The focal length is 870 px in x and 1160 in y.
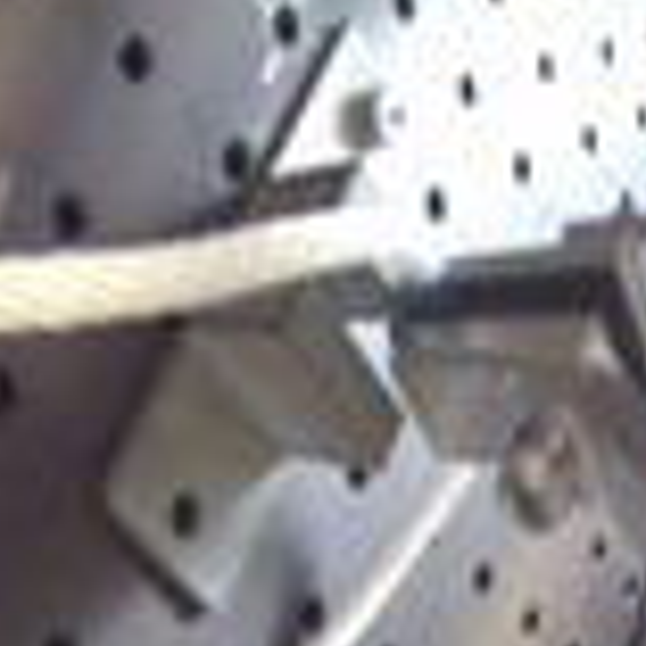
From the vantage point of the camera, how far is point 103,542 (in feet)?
0.459

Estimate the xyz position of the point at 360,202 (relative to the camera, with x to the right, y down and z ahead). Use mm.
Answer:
(6, -14, 139)

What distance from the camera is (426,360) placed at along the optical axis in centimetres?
13.0

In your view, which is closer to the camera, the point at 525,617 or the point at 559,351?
the point at 559,351

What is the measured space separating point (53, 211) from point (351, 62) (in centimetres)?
6.5

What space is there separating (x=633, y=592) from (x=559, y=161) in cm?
10.7

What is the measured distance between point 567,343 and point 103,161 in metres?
0.077

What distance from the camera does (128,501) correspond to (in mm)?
139

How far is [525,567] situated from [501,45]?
9.9cm

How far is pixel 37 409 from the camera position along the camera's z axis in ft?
0.434

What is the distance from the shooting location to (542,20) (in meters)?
0.223

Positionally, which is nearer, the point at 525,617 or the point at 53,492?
the point at 53,492

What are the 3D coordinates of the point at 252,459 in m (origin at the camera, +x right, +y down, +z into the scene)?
(-0.013, 0.019, 0.156)

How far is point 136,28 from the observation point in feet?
0.472

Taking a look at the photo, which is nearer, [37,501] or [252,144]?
[37,501]

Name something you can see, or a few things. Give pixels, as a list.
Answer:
- braided cord (4, 285)

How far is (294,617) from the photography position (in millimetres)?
167

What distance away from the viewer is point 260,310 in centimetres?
13.6
